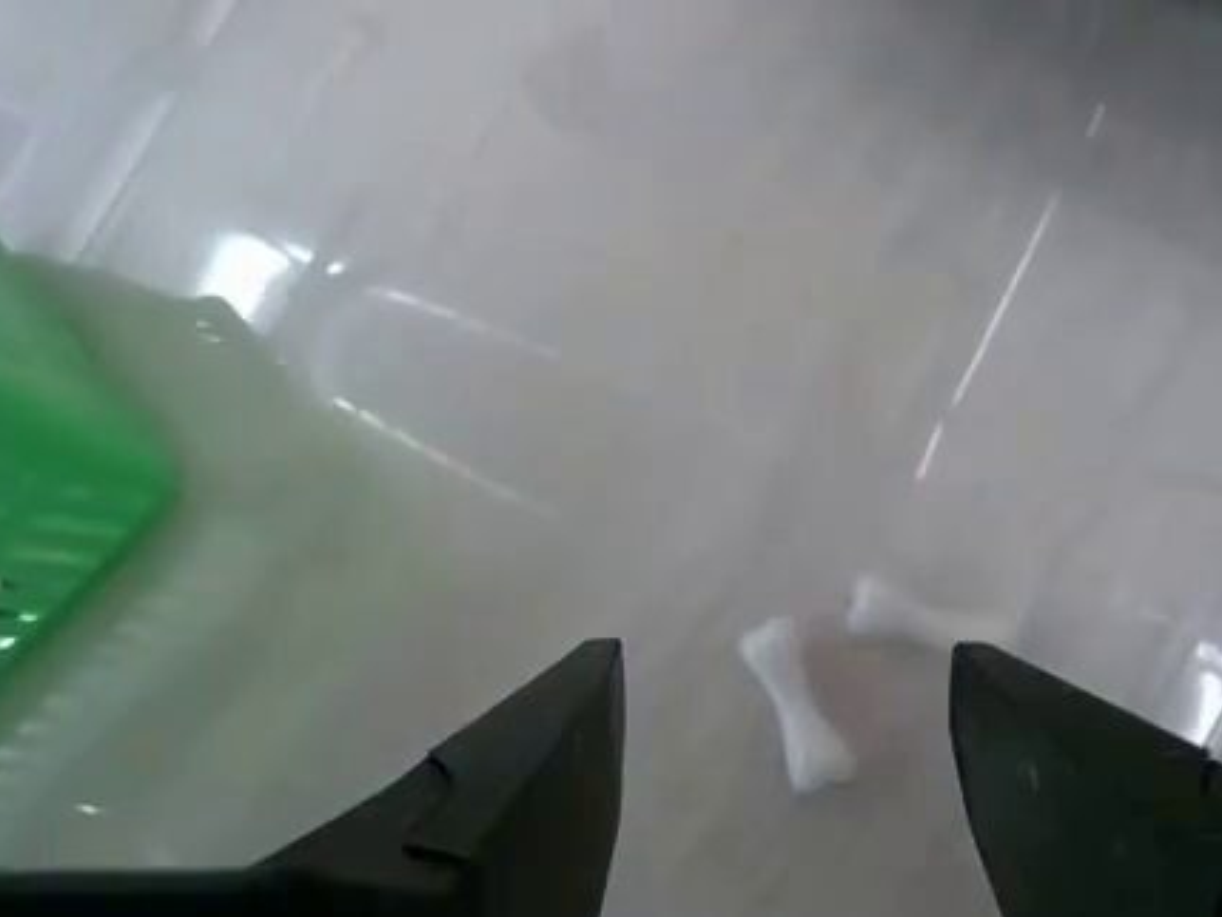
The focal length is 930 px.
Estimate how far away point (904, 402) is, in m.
0.14
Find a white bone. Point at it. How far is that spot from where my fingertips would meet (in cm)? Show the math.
Where the fingertips would meet: at (791, 682), depth ≈ 11.0 cm
White bone: at (821, 758), depth ≈ 13.4 cm
Forward = object depth - fingertip depth = 13.4 - 11.0 = 2.4 cm
Right of the fingertips ≈ 0.7 cm
Down from the fingertips ≈ 1.5 cm
Straight-line distance = √(forward² + right² + down²) = √(2.4² + 0.7² + 1.5²) = 2.9 cm
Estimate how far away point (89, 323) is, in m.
0.19
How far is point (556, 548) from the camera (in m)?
0.15
